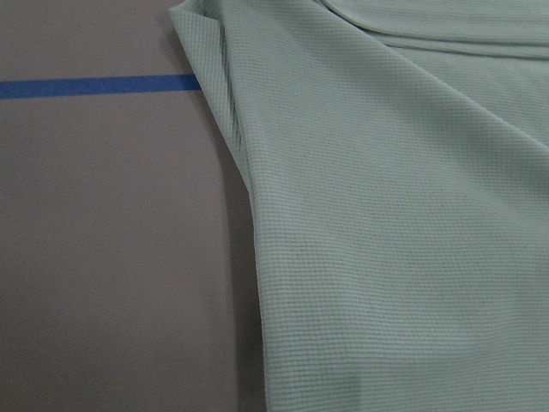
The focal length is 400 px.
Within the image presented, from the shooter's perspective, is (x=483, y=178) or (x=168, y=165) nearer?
(x=168, y=165)

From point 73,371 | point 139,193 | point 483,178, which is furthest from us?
point 483,178

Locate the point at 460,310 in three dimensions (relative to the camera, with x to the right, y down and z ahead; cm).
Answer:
(9.2, 5.1, 19.8)

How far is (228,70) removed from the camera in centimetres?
21.8

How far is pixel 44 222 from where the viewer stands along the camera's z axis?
0.18m

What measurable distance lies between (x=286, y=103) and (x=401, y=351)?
13.6 cm

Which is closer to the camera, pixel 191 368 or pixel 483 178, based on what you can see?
pixel 191 368

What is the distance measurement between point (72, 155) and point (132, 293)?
7.4 cm

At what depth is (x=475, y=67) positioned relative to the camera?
0.25 meters

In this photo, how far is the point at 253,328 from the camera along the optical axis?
186 mm

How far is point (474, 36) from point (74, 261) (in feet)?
0.89

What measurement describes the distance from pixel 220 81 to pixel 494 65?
7.00 inches

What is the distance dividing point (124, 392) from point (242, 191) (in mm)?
105

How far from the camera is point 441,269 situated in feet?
0.67

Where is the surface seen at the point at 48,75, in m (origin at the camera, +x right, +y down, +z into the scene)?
(-0.116, -0.068, 0.204)

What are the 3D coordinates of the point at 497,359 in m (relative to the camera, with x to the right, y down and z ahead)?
(0.111, 0.075, 0.198)

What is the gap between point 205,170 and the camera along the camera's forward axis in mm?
204

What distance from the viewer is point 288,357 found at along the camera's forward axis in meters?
0.17

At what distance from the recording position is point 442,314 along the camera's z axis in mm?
195

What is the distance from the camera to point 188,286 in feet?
0.61

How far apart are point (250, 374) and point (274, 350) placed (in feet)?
0.08

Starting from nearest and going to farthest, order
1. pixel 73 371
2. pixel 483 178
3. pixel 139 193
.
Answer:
pixel 73 371
pixel 139 193
pixel 483 178
